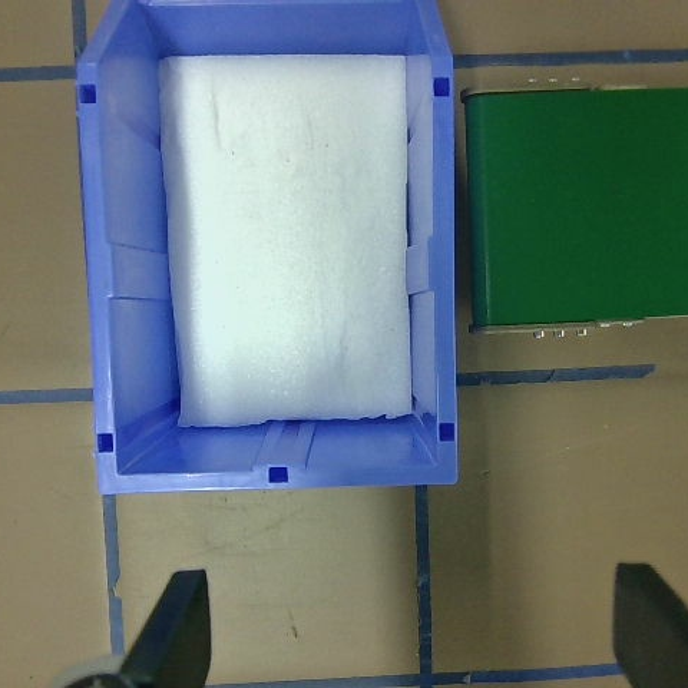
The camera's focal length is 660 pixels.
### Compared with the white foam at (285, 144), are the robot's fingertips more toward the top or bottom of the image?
bottom

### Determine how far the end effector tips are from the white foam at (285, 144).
approx. 37.0 centimetres

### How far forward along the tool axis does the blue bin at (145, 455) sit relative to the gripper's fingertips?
approx. 24.3 centimetres

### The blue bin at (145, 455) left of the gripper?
yes

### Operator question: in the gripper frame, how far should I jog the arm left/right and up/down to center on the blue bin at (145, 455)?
14.3 centimetres left, 3.7 centimetres down

